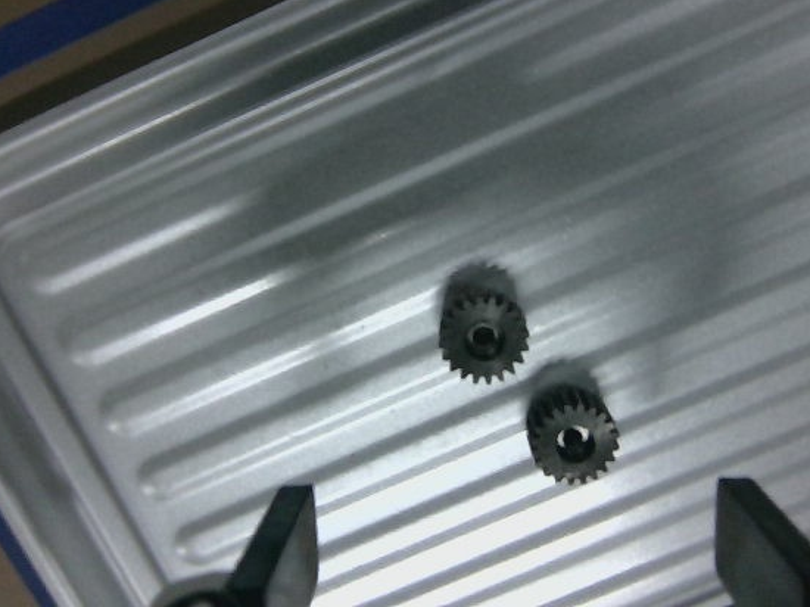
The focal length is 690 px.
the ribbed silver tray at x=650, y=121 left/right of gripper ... right
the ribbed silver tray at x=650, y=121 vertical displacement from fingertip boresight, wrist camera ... 9 centimetres up
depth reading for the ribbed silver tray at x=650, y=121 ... 16 centimetres
